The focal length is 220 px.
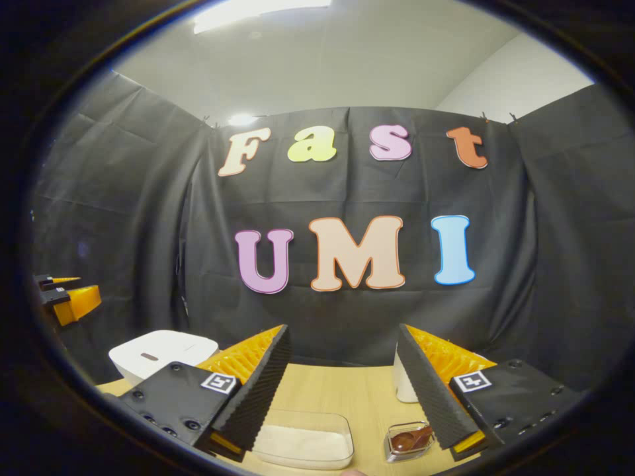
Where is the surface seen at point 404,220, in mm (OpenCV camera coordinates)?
(361, -85, 836)

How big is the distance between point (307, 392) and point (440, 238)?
0.835 meters

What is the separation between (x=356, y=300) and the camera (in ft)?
2.674

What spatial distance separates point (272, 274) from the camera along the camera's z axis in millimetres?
897

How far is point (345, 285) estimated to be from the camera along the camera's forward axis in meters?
0.832

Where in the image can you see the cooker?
(163, 350)

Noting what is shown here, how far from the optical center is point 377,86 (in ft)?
6.662

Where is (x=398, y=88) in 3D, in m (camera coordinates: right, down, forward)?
(0.984, -2.320, 2.051)

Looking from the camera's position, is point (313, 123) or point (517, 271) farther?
point (313, 123)

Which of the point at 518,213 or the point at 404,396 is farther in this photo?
the point at 518,213

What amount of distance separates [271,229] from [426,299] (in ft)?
2.441

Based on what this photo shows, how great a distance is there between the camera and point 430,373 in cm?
7.1

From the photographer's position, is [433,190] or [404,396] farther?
[433,190]

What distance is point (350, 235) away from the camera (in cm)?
85.7

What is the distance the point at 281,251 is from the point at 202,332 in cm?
63.1

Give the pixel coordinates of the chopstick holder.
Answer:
(406,442)

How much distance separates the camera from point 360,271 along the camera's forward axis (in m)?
0.824

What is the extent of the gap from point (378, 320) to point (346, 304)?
15.0 cm

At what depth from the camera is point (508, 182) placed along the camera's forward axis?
0.726 meters
